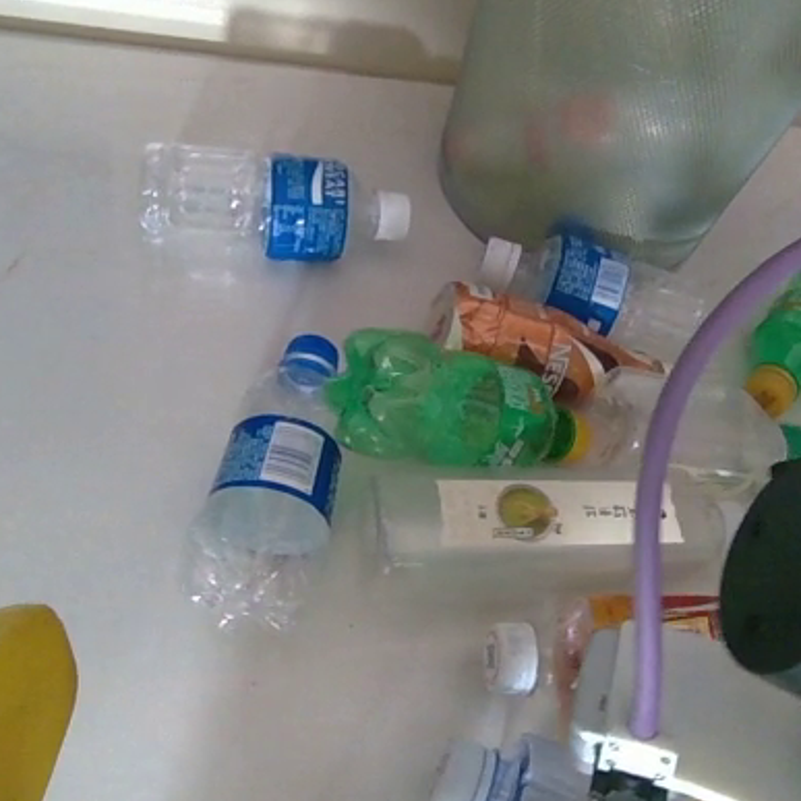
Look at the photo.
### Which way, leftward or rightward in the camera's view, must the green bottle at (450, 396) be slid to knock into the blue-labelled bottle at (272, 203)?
leftward

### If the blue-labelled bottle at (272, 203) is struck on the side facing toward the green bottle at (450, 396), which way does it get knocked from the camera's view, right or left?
left

